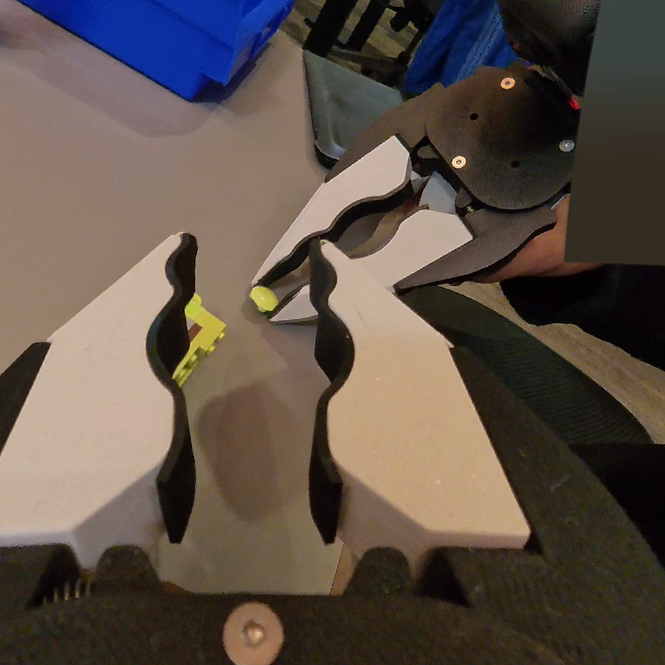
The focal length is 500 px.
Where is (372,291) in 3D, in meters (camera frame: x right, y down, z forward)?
(0.008, -0.010, 0.112)

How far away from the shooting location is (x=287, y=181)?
0.342m

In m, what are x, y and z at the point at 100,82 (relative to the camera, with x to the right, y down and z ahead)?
(-0.150, -0.161, 0.293)

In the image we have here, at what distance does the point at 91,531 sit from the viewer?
0.203 feet

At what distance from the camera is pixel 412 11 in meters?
1.853

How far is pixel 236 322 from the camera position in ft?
0.808

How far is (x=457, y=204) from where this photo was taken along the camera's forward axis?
23.4cm

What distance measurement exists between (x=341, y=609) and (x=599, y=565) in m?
0.033

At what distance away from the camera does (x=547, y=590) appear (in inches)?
2.55

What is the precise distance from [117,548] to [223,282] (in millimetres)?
206

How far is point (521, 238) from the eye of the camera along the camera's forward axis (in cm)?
22.5

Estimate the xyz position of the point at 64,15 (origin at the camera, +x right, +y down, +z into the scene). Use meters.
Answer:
(-0.180, -0.213, 0.298)

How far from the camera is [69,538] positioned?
2.39 inches

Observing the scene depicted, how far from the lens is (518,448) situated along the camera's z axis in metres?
0.081
